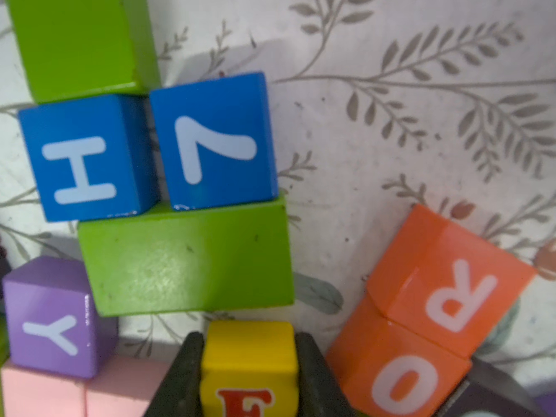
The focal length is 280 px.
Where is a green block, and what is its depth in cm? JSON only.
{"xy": [167, 261], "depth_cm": 8.0}
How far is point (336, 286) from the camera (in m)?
0.09
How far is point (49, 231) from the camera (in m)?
0.10
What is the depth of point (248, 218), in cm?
7.5
